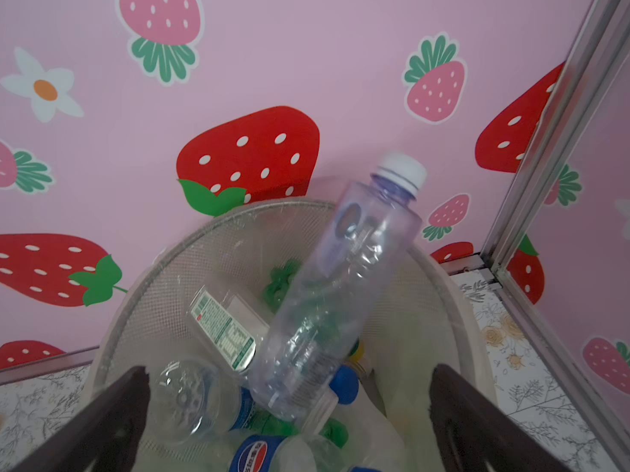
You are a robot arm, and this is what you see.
Query: The blue label at 255,453 — depth?
1. 2.4 inches 2. 4.4 inches 3. 8.3 inches
Result: 3
Query: Quick one: lateral offset from the jaws to the blue label at 255,453?
1. right: 1.0 inches 2. left: 1.0 inches
Result: 2
Query: Along the gripper frame's vertical axis, how far is the blue label at 255,453 from where the gripper points?
1. down: 5.8 inches 2. up: 5.8 inches
Result: 1
